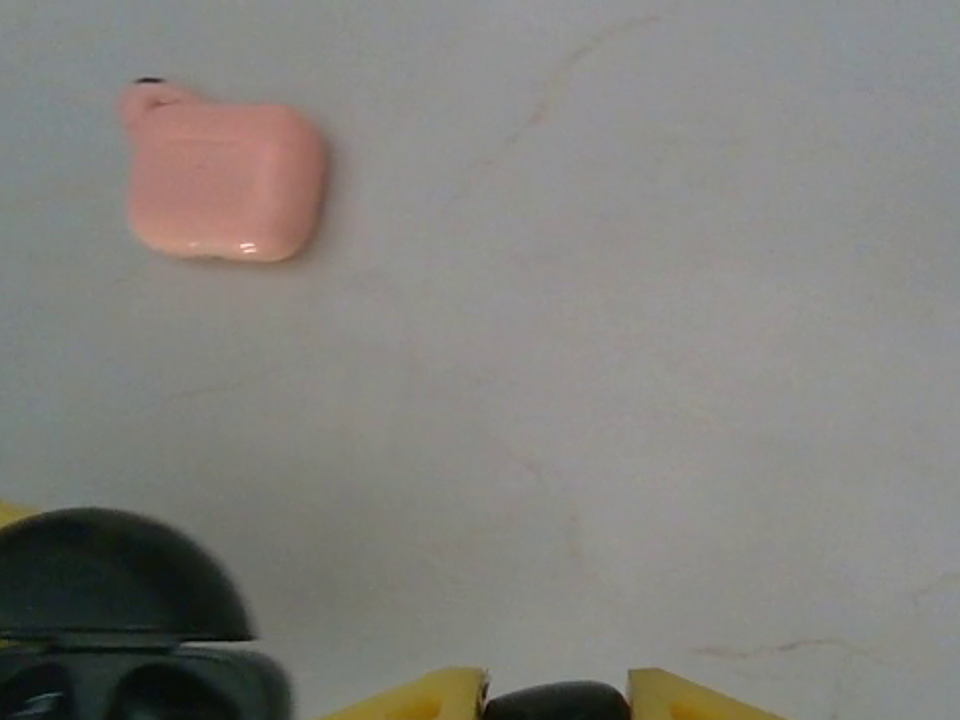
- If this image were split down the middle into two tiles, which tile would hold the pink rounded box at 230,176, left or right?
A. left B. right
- A
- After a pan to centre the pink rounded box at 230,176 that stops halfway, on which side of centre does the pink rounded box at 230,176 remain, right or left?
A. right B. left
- B
